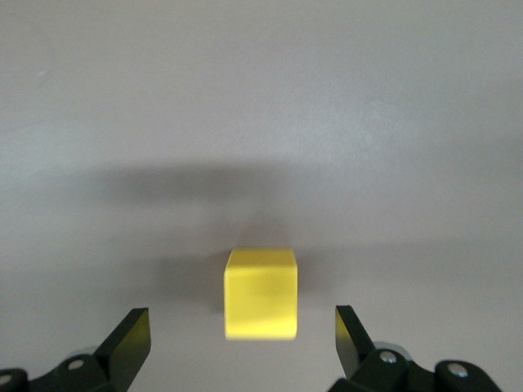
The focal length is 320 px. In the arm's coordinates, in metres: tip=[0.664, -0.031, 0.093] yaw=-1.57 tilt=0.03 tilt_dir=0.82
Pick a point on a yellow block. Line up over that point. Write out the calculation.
Yellow block: at (260, 279)
Spot straight below the gripper: (247, 284)
Offset right in the picture ≈ 0.008 m
Offset up in the picture ≈ 0.003 m
Picture right, in the arm's axes = (cos(yaw), sin(yaw)) = (cos(-1.57), sin(-1.57)) = (0.001, -1.000)
Picture up, in the arm's axes = (-sin(yaw), cos(yaw)) = (1.000, 0.001)
Move = offset right * picture right + offset up * picture up = 0.008 * (0.001, -1.000) + 0.003 * (1.000, 0.001) = (0.003, -0.008) m
Goal = tip + move = (0.664, -0.031) + (0.003, -0.008) = (0.667, -0.039) m
Distance to move = sqrt(0.003^2 + (-0.008)^2) = 0.009 m
Lined up to begin with (within 0.02 m)? 0.009 < 0.02, so yes
